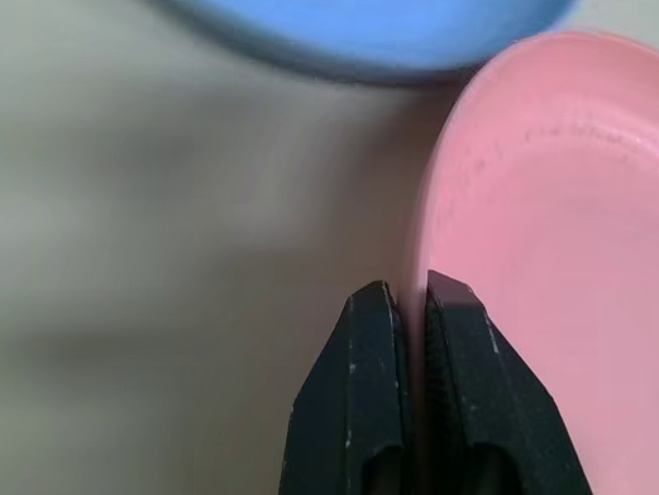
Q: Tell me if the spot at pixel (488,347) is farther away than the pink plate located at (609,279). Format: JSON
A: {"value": false}
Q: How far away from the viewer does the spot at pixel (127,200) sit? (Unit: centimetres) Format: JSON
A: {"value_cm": 12.9}
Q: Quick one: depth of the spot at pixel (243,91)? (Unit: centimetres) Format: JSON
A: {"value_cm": 15.3}
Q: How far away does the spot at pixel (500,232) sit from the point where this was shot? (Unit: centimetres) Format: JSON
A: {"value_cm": 13.0}
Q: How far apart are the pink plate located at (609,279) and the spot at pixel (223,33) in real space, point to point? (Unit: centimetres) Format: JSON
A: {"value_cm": 13.3}
